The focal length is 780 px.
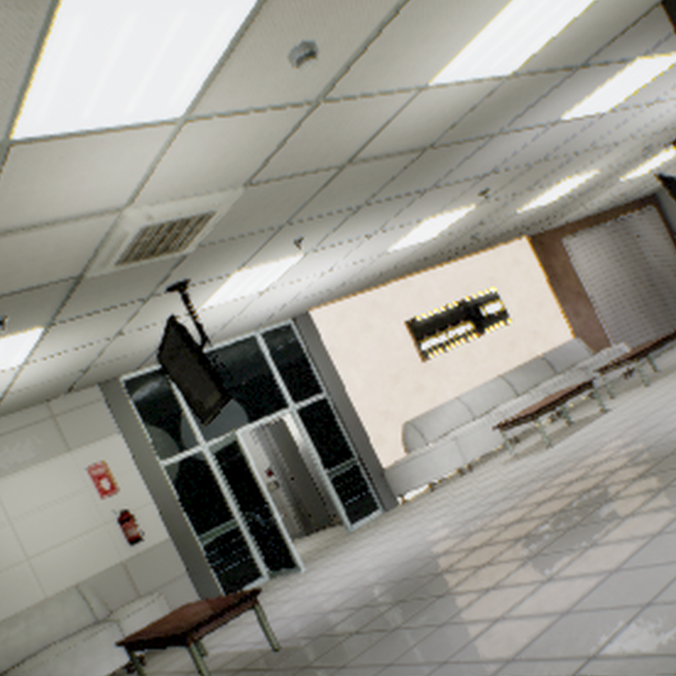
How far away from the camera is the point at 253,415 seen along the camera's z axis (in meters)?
11.1

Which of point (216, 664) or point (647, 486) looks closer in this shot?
point (647, 486)

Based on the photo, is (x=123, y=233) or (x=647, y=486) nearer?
(x=123, y=233)

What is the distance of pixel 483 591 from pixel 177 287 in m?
4.01

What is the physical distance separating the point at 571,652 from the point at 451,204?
23.0 ft

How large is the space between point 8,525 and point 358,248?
5242 mm

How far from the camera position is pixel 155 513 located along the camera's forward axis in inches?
384

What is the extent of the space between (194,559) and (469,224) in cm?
606

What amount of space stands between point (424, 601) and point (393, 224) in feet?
16.1

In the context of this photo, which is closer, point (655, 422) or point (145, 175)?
point (145, 175)

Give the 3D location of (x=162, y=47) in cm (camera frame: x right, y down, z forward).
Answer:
(-80, -127, 374)

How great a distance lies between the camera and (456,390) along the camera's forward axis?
13.4m

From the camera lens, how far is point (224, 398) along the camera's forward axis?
660 centimetres

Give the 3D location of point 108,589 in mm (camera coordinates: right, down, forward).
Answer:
(-2779, 3064, 9056)

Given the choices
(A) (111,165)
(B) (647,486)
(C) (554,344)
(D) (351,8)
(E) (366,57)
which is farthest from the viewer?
(C) (554,344)

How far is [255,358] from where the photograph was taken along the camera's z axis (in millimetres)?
11514

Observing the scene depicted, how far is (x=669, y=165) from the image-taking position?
15.7m

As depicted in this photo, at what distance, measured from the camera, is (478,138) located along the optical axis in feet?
25.2

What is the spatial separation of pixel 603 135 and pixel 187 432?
21.2 feet

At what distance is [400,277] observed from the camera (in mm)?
13404

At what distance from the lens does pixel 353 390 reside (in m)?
12.2

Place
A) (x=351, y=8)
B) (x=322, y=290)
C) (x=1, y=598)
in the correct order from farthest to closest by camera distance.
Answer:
1. (x=322, y=290)
2. (x=1, y=598)
3. (x=351, y=8)

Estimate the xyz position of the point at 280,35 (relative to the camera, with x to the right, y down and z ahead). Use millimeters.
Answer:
(-296, -1463, 4149)
